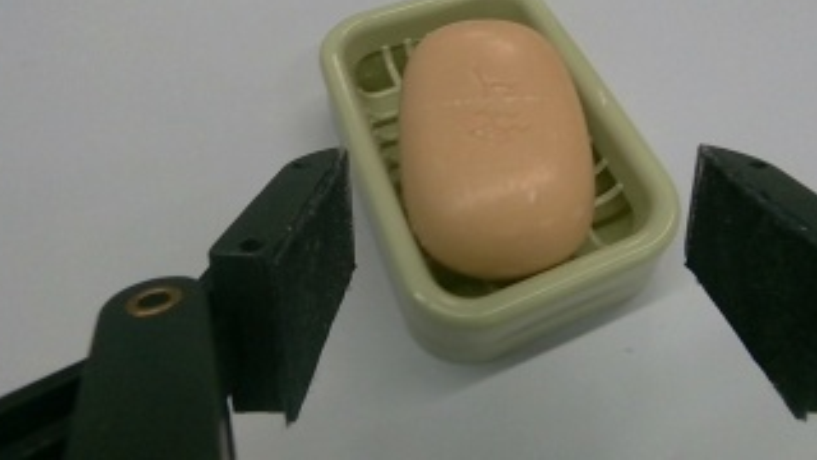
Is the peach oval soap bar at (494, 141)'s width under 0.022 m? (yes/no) no
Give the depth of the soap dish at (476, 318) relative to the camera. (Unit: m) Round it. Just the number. 0.14
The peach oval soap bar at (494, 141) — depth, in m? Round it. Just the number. 0.16
